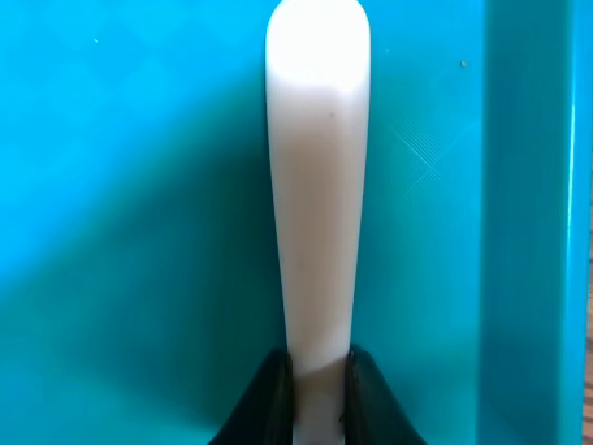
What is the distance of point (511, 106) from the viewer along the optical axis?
3.37 inches

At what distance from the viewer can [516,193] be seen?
8.6cm

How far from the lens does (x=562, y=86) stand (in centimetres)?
7.6

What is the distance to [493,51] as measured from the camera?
0.089 meters

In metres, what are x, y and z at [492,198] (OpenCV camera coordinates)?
(0.044, -0.005, 0.091)

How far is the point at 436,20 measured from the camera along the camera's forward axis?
9.3 centimetres

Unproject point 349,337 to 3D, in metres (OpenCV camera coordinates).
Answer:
(0.012, 0.026, 0.096)

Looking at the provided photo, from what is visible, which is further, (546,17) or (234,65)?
(234,65)

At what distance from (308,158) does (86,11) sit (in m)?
0.064

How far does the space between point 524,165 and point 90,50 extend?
0.101m

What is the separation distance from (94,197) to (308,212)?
53 millimetres

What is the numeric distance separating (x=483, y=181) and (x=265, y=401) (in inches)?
2.54

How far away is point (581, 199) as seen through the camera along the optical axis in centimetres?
7.7

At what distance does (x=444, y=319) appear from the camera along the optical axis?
0.096 m

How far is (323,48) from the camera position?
8.5 cm

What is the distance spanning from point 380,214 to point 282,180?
0.024m

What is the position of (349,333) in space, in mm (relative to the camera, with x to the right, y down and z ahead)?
(12, 25, 95)

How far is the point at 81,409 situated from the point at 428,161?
0.103 metres

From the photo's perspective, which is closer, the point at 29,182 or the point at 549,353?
the point at 549,353

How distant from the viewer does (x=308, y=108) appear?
8.6cm

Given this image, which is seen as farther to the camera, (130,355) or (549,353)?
(130,355)
